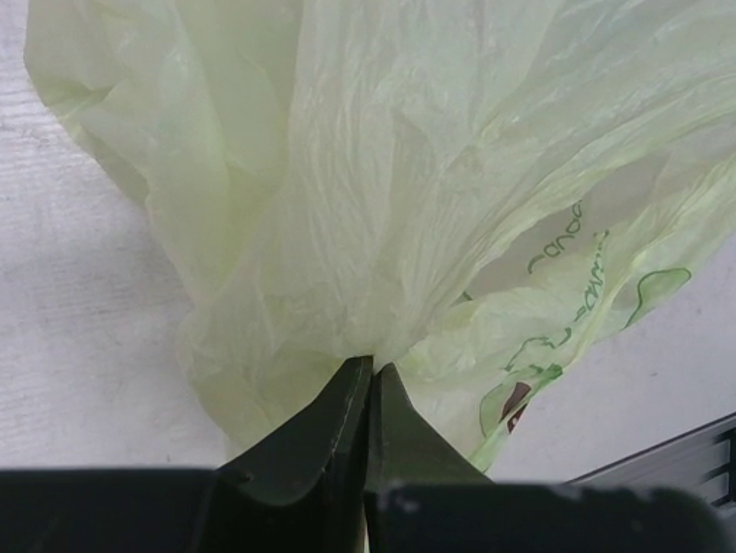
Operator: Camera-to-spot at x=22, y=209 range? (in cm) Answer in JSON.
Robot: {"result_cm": 24.1}
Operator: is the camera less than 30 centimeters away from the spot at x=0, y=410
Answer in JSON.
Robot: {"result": true}
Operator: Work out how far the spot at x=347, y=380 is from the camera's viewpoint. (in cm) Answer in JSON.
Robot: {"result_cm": 12.3}
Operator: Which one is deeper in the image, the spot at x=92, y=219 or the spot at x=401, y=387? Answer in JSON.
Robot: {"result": "spot at x=92, y=219"}
